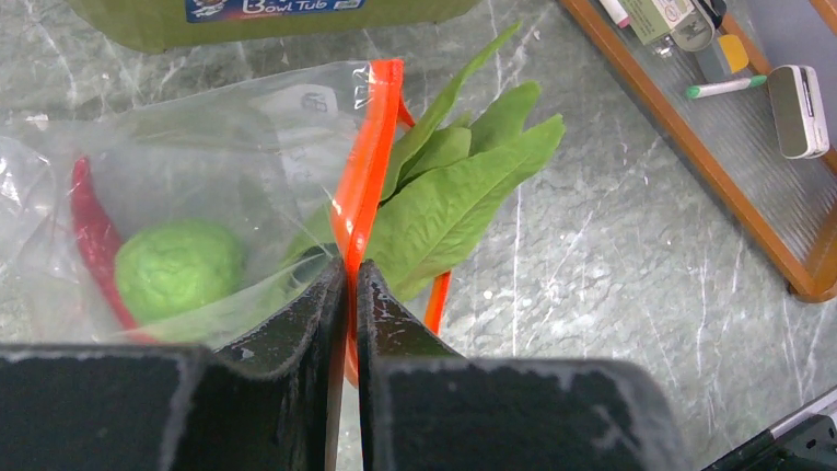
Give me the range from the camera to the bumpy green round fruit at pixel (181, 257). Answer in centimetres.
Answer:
around 27cm
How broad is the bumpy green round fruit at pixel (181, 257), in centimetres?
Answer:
around 7cm
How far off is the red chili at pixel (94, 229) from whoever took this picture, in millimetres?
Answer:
around 307mm
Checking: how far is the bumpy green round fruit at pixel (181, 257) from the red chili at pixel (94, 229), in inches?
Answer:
around 3in
